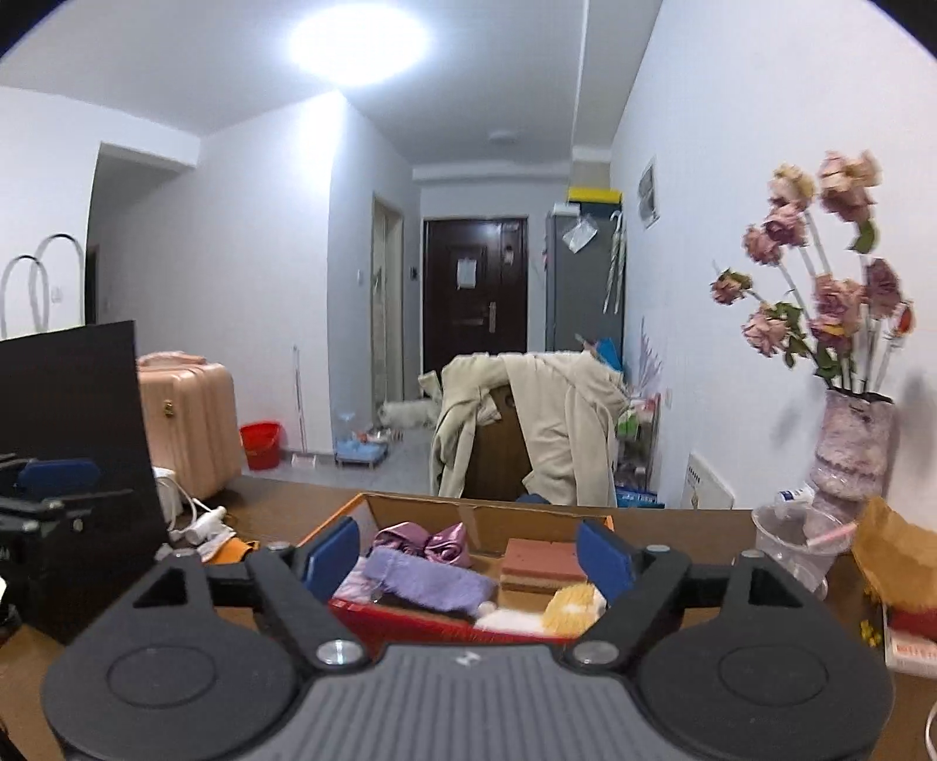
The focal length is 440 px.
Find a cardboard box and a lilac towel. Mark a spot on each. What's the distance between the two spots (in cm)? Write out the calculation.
Cardboard box: at (492, 524), depth: about 54.0 cm
Lilac towel: at (440, 588), depth: about 42.2 cm
Difference across the image: about 7.0 cm
Depth difference = 54.0 - 42.2 = 11.8 cm
Distance = sqrt(difference across the image^2 + depth difference^2) = sqrt(7.0^2 + 11.8^2) = 13.7 cm
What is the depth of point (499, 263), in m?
4.49
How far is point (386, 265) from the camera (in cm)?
396.8
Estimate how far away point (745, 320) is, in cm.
100.4
